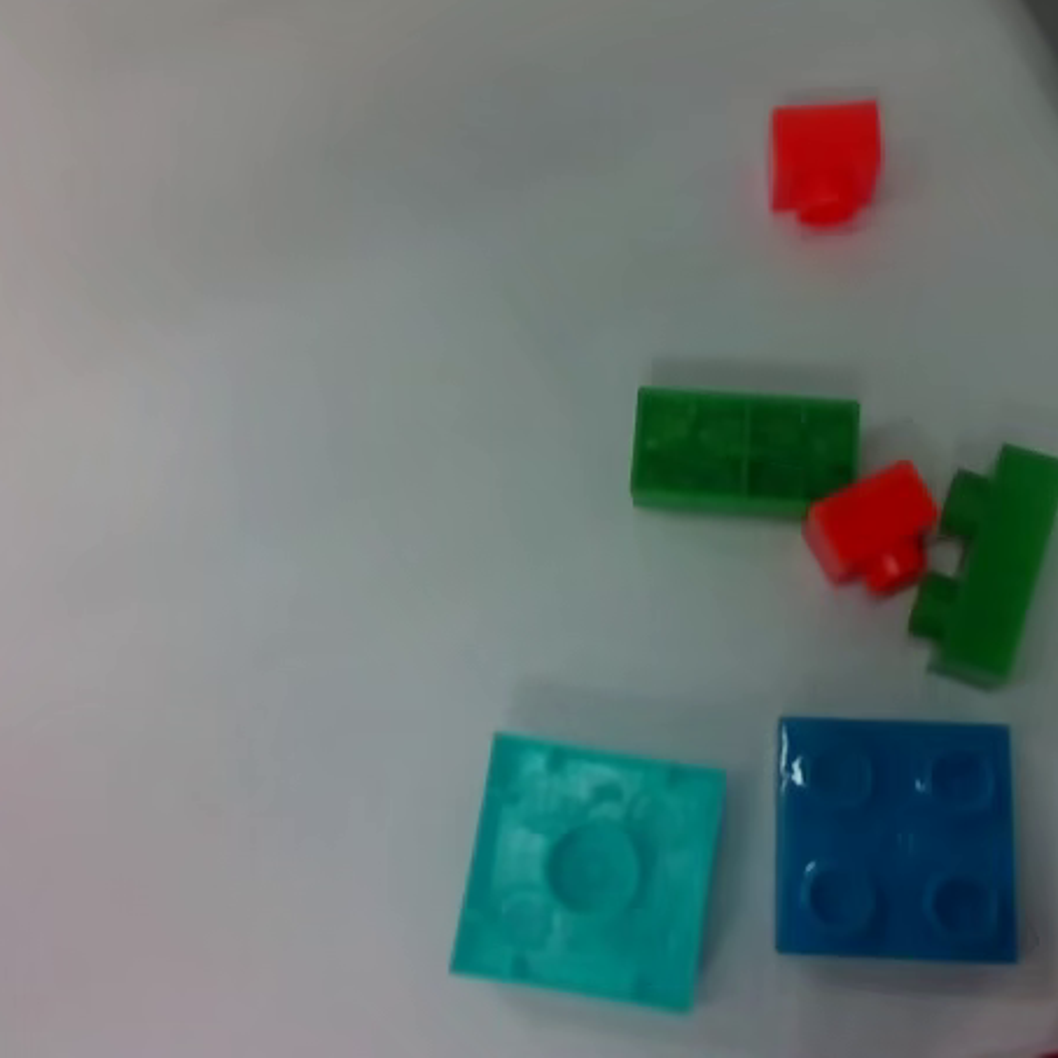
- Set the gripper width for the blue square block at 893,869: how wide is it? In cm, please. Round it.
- I'd say 3 cm.
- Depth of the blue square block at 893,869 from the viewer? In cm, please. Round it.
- Around 19 cm.
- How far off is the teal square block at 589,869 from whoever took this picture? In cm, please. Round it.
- That's 19 cm.
